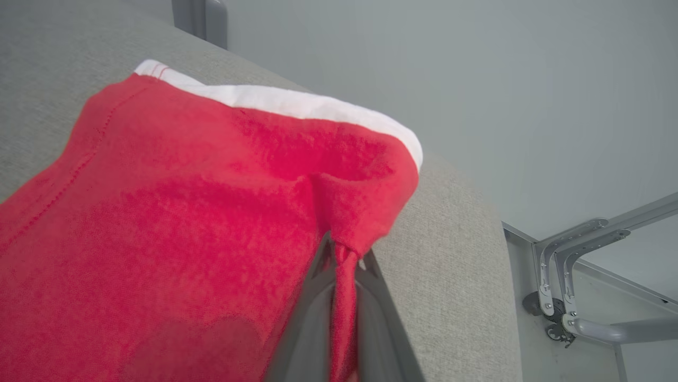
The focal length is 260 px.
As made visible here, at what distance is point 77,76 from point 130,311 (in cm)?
17.1

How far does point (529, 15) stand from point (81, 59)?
531 mm

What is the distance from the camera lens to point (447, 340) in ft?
0.575

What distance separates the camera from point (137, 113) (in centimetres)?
14.9

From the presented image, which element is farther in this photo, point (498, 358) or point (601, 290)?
point (601, 290)

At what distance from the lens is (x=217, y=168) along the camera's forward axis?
143 mm

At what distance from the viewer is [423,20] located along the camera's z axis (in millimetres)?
415

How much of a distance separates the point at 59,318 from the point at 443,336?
0.205m

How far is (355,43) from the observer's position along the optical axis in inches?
18.62

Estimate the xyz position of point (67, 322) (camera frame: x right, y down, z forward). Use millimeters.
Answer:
(-113, 46, 104)

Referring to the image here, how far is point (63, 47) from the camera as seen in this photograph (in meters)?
0.177

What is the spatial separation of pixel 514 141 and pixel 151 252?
626 millimetres

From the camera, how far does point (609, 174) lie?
0.510 meters

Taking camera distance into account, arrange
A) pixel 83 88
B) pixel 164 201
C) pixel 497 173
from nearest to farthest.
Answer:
1. pixel 164 201
2. pixel 83 88
3. pixel 497 173

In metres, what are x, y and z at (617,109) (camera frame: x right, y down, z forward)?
(0.472, -0.174, 0.421)

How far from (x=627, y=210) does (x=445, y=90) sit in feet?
1.639

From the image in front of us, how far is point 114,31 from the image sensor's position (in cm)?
20.5

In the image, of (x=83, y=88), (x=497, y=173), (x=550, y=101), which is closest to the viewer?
(x=83, y=88)

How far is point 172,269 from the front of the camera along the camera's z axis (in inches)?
4.78

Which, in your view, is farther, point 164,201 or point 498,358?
point 498,358

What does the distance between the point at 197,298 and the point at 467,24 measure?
1.681 feet

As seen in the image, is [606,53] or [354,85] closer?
[606,53]

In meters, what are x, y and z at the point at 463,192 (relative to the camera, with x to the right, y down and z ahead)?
(0.126, -0.020, 0.267)
